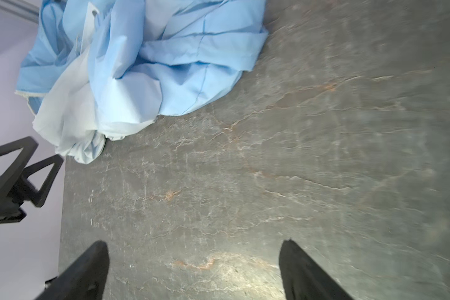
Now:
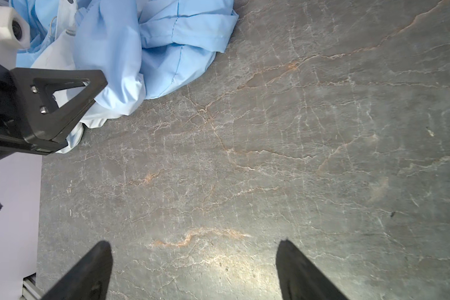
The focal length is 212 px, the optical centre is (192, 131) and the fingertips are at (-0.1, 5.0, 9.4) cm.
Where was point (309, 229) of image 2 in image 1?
[349, 268]
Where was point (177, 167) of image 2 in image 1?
[200, 186]
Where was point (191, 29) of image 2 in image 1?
[217, 47]
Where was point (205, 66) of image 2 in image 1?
[231, 85]
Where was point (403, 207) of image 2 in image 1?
out of view
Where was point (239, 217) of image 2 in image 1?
[267, 246]
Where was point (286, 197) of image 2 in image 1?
[321, 230]
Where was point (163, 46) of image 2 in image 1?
[187, 63]
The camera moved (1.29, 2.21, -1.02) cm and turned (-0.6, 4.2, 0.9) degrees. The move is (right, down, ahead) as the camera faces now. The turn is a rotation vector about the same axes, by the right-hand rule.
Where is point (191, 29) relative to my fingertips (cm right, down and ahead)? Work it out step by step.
Same point in image 1: (217, 47)
Lens distortion: small, but non-square pixels can throw off triangulation
Depth ≈ 26.4 cm
Right of the camera ≈ -0.2 cm
Down from the camera ≈ -12.0 cm
From the fingertips = (right, down, depth) - fingertips = (-0.2, -12.0, 26.4) - (-0.1, 5.0, 9.4) = (-0.1, -17.0, 17.0) cm
Between the fingers? no
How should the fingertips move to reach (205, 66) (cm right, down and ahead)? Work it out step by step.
Same point in image 1: (231, 85)
Lens distortion: small, but non-square pixels can throw off triangulation
Depth ≈ 28.3 cm
Right of the camera ≈ 1.6 cm
Down from the camera ≈ -8.1 cm
From the fingertips = (right, down, depth) - fingertips = (1.6, -8.1, 28.3) - (-0.1, 5.0, 9.4) = (1.7, -13.1, 18.9) cm
Between the fingers? no
